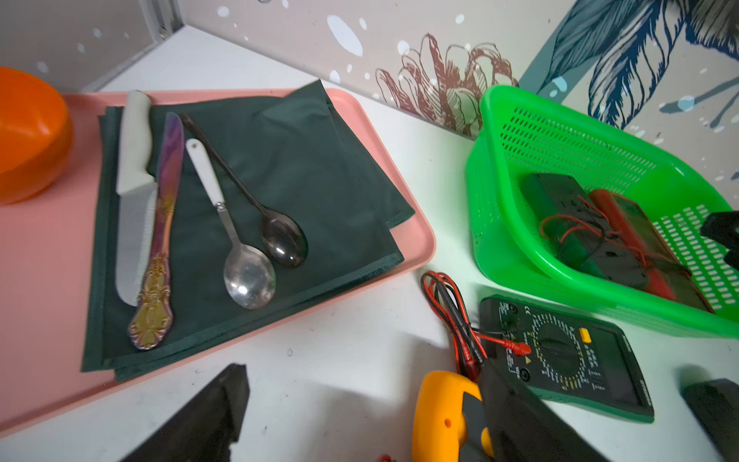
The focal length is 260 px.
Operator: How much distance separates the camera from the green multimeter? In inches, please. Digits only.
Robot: 9.6
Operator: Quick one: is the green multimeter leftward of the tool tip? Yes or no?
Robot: no
